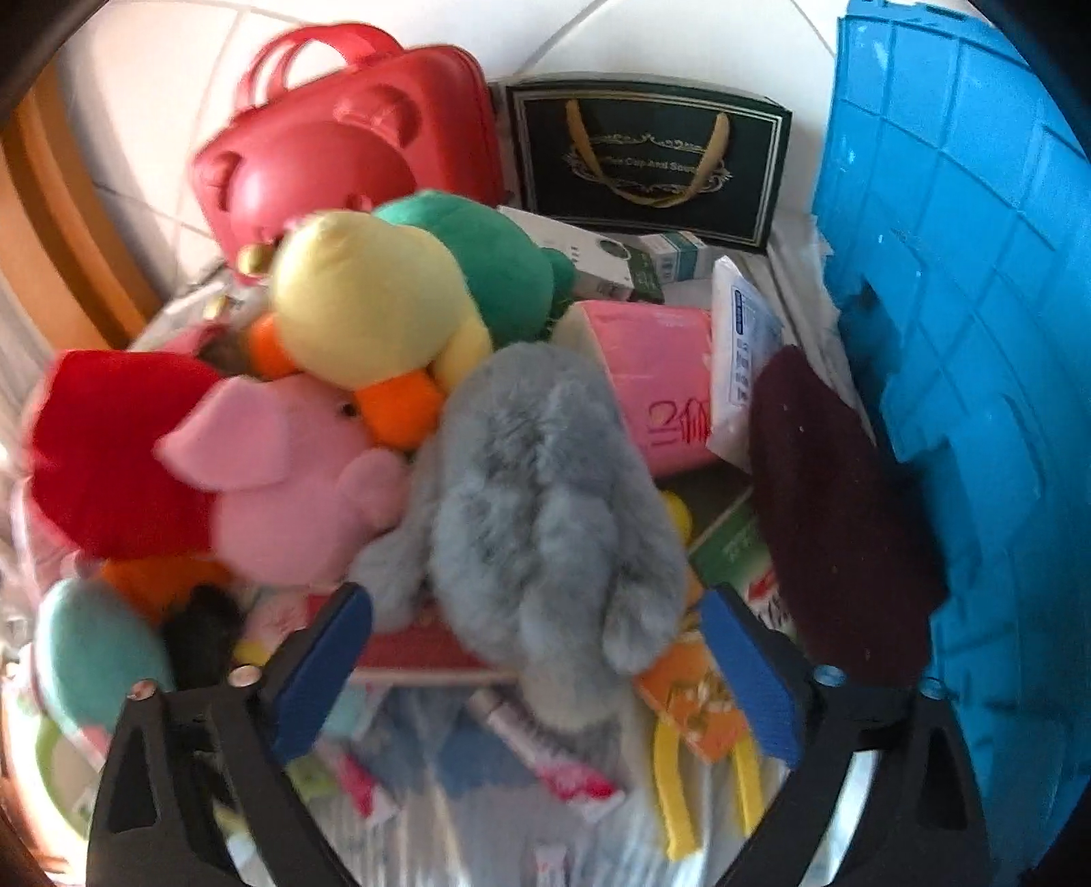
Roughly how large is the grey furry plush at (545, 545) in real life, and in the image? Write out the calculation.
Physical span ≈ 10.0 cm
Edge pixels: (480, 658), (622, 416)
Span in pixels = √((622 - 480)² + (658 - 416)²) = 281 px
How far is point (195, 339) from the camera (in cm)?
17.8
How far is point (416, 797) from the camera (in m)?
0.160
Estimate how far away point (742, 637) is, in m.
0.081
